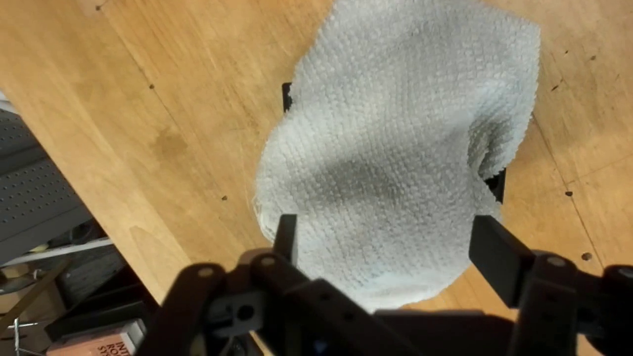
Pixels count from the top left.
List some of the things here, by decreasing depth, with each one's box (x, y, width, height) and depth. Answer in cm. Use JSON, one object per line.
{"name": "cardboard box", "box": [1, 264, 29, 14], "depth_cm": 153.9}
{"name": "black plastic object", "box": [0, 274, 37, 22], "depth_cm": 146.4}
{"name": "cardboard box", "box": [0, 284, 65, 38], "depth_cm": 143.6}
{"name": "black plastic object", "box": [68, 219, 36, 26], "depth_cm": 142.3}
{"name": "gray perforated metal panel", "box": [0, 160, 82, 75], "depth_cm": 101.1}
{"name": "black plastic object", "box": [0, 110, 91, 154], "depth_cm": 100.2}
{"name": "black plastic object", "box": [45, 266, 113, 76], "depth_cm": 100.1}
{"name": "gray perforated metal panel", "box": [0, 109, 37, 47], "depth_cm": 86.5}

